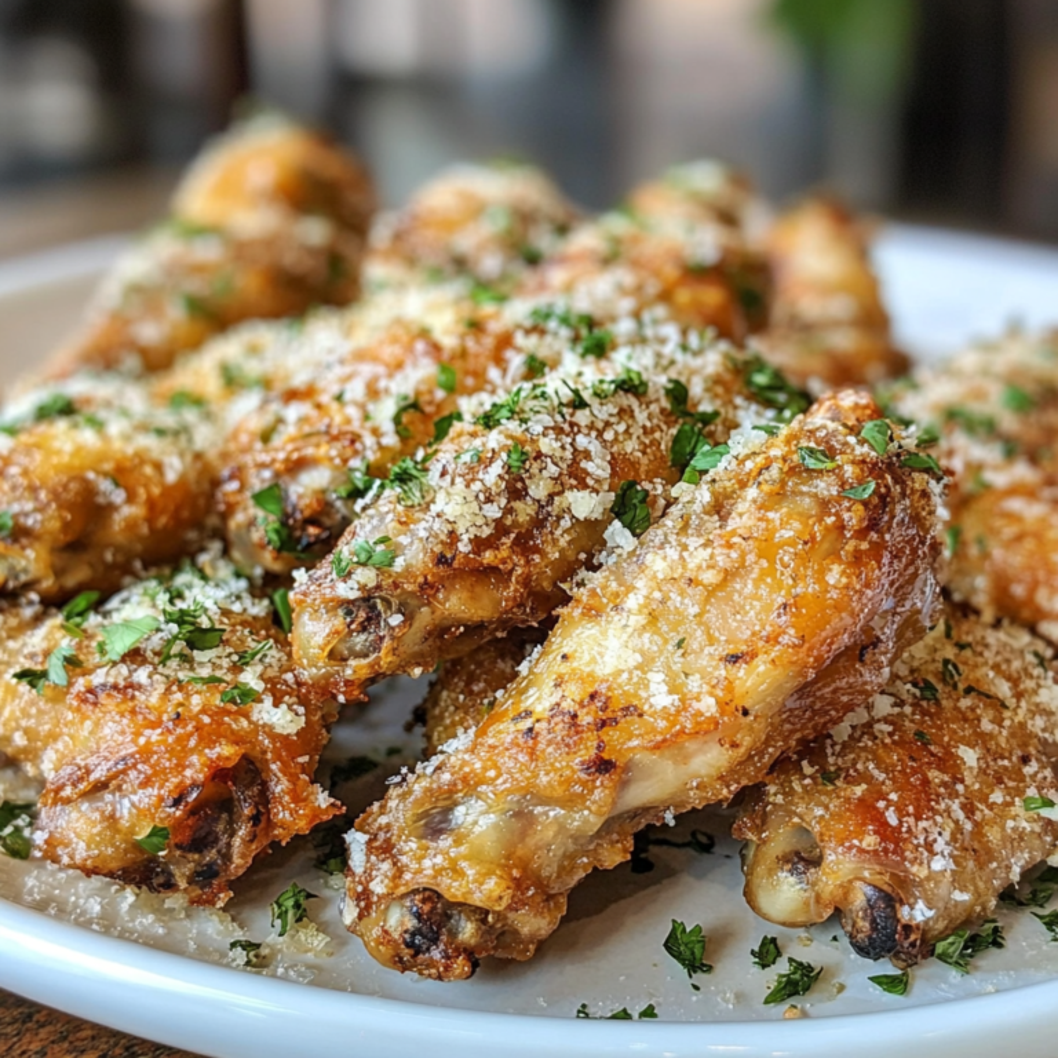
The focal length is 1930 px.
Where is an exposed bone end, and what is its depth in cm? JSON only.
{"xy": [427, 936], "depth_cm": 22.0}
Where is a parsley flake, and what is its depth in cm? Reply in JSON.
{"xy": [688, 949], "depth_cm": 22.9}
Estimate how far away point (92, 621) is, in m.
0.26
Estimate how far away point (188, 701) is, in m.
0.24
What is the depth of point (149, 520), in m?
0.27
